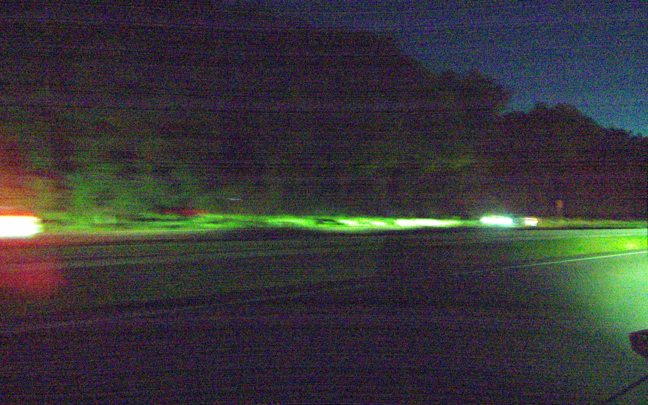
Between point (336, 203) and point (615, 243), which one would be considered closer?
point (615, 243)

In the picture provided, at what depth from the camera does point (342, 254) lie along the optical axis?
284 inches

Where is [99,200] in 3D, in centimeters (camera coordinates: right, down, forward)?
(-1509, -29, 2209)

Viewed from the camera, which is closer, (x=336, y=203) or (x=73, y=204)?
(x=73, y=204)

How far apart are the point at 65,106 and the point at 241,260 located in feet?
57.1

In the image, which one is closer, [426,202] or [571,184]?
[426,202]

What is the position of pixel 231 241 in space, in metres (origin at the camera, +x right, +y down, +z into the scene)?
(-1.68, 0.61, 5.87)

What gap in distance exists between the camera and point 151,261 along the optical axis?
5.30 m

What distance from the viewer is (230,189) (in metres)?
28.0

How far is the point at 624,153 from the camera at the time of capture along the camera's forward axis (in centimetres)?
5683

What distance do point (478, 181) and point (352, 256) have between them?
41313mm

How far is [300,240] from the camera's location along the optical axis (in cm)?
658

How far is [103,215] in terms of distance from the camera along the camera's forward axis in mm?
20586

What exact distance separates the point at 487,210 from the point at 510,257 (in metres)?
33.6

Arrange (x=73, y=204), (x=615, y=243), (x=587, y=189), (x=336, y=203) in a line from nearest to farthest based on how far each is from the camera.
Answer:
1. (x=615, y=243)
2. (x=73, y=204)
3. (x=336, y=203)
4. (x=587, y=189)

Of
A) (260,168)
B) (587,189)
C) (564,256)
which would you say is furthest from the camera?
(587,189)

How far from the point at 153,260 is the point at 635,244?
1829cm

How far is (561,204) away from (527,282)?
42.9m

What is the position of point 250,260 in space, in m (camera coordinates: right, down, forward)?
(-1.52, 1.07, 6.70)

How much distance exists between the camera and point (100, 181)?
2246 centimetres

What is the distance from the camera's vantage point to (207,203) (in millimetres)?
23511

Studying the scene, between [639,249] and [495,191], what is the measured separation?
32766 millimetres

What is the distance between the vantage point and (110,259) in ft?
16.3
